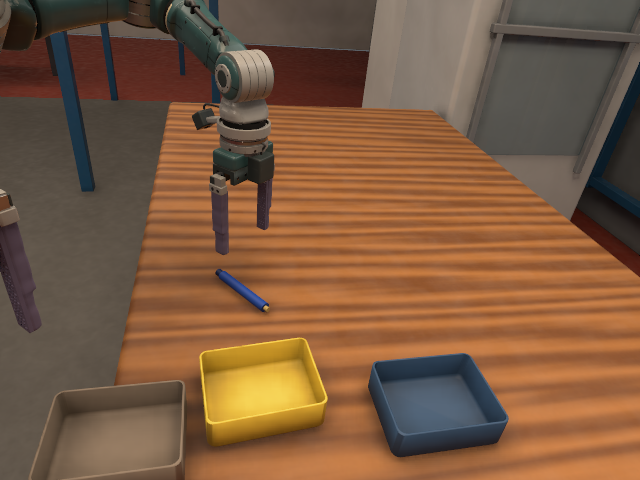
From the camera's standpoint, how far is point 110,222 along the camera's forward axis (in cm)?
228.1

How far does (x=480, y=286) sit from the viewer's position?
0.84 m

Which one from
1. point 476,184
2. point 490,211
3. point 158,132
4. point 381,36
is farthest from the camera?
point 158,132

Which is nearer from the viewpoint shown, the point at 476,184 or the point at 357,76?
the point at 476,184

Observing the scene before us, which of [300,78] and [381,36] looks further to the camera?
[300,78]

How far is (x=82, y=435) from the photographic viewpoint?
0.53 m

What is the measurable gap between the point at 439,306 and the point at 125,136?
2.97m

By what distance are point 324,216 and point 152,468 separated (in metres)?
0.63

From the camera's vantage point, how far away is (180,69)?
4612mm

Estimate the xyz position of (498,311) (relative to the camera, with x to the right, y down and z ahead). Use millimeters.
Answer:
(299, 120, 785)

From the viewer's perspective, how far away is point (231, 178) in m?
0.61

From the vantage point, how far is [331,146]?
1346 mm

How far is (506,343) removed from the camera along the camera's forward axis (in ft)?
2.37

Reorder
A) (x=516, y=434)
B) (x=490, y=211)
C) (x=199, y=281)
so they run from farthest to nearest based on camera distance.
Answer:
(x=490, y=211)
(x=199, y=281)
(x=516, y=434)

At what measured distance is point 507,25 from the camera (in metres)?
1.52

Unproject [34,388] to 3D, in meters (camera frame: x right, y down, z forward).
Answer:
(-0.885, 0.460, 1.453)

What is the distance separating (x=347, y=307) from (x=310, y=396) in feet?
0.63

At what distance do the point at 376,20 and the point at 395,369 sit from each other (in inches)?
105.19

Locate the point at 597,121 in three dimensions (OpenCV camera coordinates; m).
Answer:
(1.060, -0.453, 1.792)

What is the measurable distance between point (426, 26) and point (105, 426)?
1786mm

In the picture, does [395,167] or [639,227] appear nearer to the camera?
[395,167]

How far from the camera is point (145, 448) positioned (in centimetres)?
52.1

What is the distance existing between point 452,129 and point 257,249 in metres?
0.98
